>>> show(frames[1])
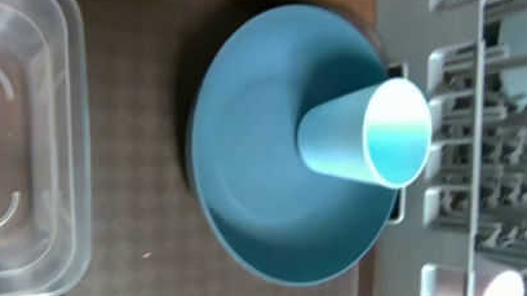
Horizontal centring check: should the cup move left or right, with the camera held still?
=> left
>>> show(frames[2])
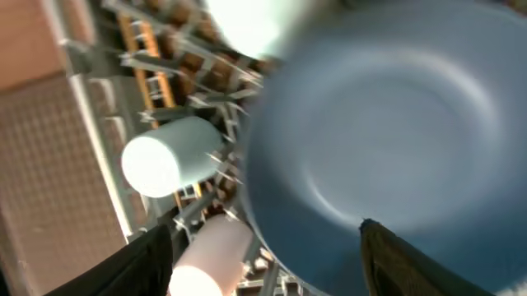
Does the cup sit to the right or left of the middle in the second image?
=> left
